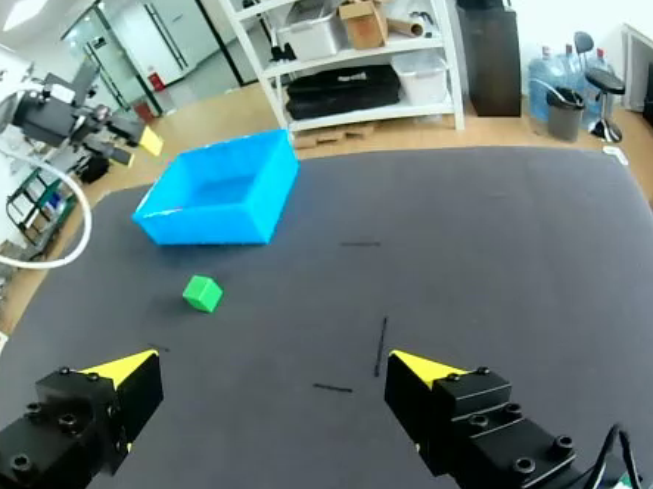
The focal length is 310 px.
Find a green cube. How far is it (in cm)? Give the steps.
Location: (202, 293)
Edges: (186, 285), (220, 302)
Span in pixels = √((220 − 186)² + (302 − 285)²) = 38 px
Actual span ≈ 4.6 cm
Depth = focal length × actual span ÷ span in pixels = 310 × 4.6 ÷ 38 = 37.5 cm
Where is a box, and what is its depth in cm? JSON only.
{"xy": [218, 190], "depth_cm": 53.7}
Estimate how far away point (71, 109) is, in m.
0.266
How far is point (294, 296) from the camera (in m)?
0.336
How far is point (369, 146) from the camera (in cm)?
171.2
